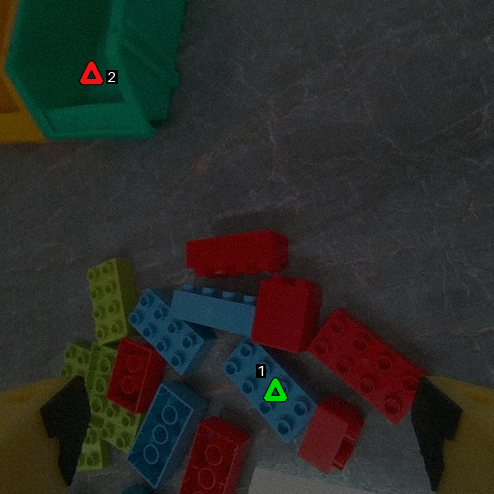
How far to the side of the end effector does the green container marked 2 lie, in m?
0.153 m left or so.
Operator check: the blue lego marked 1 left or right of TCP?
Pretty sure it's right.
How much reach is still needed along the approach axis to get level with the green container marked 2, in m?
Approximately 0.352 m.
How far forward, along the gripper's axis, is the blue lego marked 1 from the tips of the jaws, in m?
Still 0.113 m.
